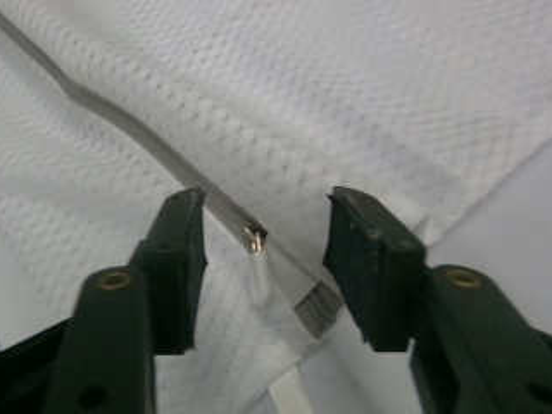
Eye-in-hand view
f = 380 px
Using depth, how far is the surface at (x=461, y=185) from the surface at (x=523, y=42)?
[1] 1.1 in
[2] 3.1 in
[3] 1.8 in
2
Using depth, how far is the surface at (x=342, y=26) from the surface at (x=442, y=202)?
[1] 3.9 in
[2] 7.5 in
1
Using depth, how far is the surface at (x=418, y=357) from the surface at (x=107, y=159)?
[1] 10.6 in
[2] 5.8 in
2
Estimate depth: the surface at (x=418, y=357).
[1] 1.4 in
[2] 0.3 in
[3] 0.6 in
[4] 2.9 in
4
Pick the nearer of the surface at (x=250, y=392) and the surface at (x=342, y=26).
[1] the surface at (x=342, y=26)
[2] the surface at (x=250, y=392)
2
